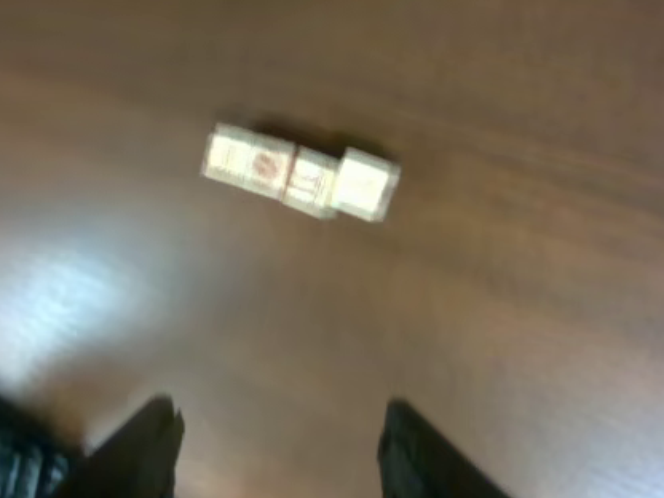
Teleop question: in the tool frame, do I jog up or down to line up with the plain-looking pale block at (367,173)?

down

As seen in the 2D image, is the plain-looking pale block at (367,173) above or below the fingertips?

above

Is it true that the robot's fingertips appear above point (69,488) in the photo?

yes

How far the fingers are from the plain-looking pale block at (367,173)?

0.239 m

